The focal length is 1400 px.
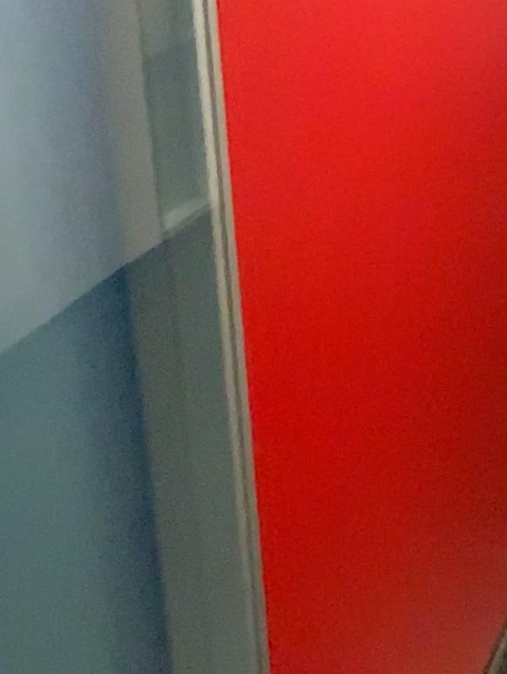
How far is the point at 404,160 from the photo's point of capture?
1575 mm

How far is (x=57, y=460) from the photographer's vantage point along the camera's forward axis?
1114 millimetres

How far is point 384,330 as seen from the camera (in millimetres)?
1551

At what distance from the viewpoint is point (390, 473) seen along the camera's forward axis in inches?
63.6

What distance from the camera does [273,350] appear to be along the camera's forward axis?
1.22 meters

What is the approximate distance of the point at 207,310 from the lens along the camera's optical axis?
1.11 metres

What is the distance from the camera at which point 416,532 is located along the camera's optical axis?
1738 millimetres

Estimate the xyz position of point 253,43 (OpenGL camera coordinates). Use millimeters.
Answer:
(1, 235, -1128)

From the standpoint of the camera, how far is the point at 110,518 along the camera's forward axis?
3.91ft

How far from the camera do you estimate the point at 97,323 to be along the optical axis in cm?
114
